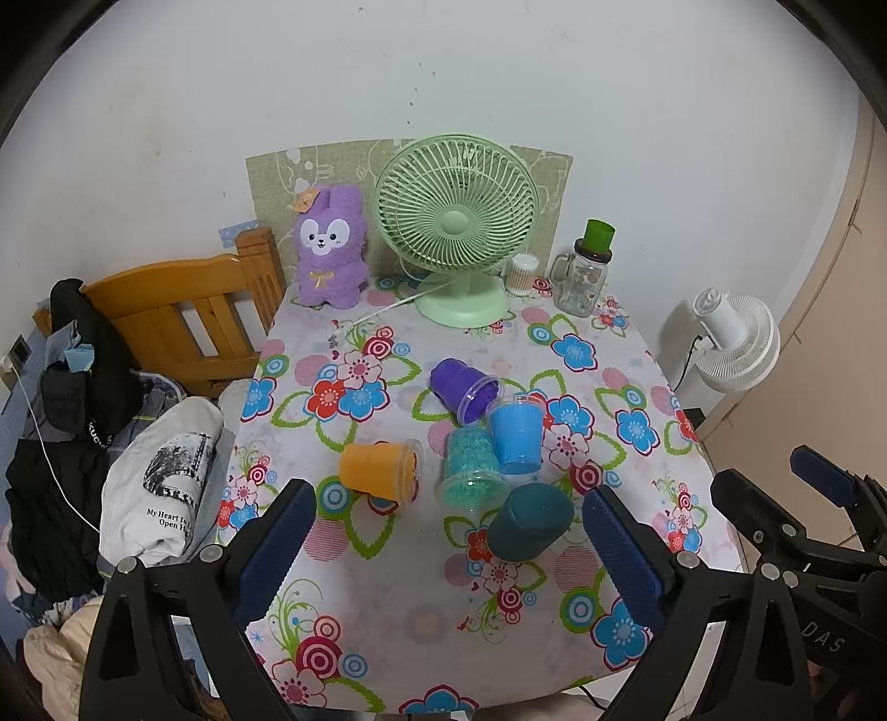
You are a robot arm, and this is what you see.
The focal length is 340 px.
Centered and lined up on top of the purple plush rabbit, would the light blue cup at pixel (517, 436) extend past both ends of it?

no

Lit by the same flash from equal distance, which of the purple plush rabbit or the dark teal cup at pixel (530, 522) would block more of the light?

the purple plush rabbit

